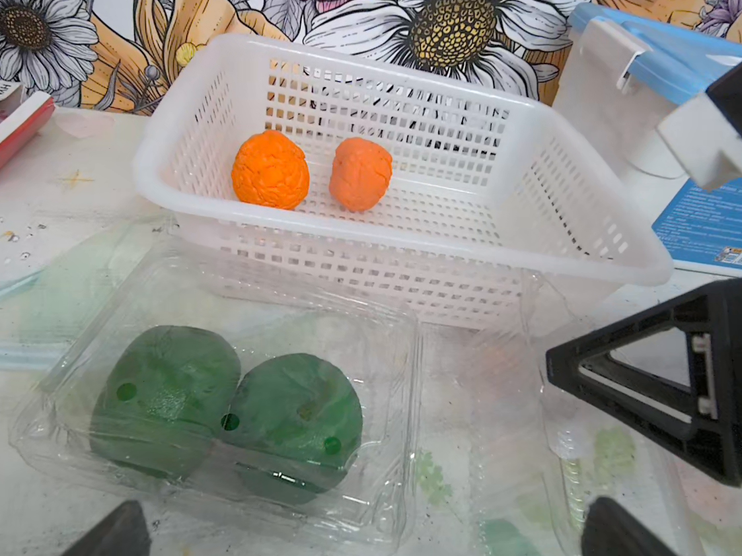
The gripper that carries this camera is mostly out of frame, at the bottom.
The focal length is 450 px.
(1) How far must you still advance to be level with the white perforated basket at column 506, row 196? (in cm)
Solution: Close to 41 centimeters.
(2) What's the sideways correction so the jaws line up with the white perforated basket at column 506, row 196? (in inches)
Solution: About 6 inches right, I think.
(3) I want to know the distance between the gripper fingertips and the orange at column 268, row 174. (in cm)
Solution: 31 centimeters away.
